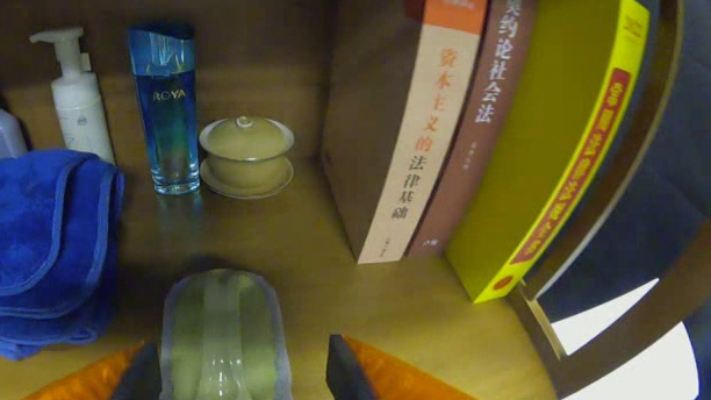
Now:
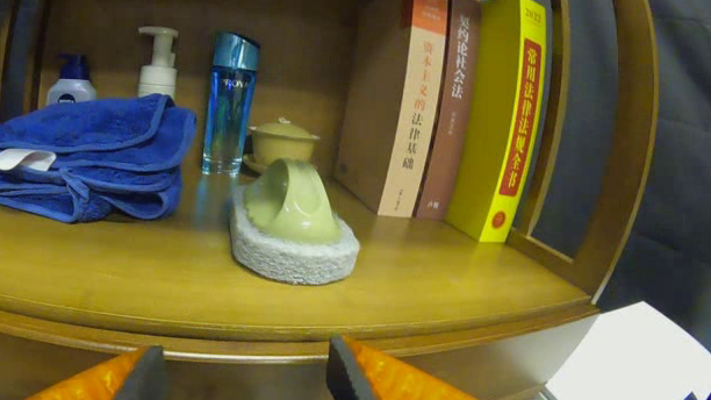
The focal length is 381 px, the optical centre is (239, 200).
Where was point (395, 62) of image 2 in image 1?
[396, 58]
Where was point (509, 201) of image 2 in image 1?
[522, 266]
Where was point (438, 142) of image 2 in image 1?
[446, 181]
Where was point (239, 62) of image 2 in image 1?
[169, 65]
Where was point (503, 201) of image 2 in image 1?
[515, 267]
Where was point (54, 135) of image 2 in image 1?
out of view
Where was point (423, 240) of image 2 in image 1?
[401, 320]
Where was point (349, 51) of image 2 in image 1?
[331, 6]
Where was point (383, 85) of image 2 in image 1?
[376, 92]
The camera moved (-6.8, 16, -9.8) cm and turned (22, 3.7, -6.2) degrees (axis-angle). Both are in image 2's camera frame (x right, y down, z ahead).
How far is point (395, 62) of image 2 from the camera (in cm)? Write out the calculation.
Match in image 1: (396, 58)
Lens distortion: too large to triangulate
Depth ≈ 33.6 cm
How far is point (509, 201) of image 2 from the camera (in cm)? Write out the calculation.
Match in image 1: (522, 266)
Lens distortion: too large to triangulate
Depth ≈ 29.3 cm
